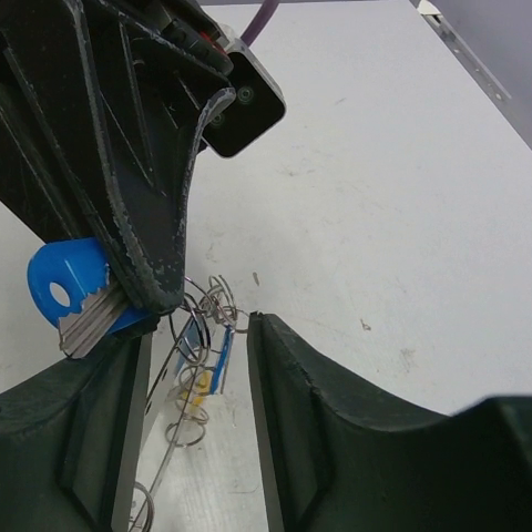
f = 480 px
- gripper to the blue-tagged key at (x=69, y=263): go left or go right?
- left
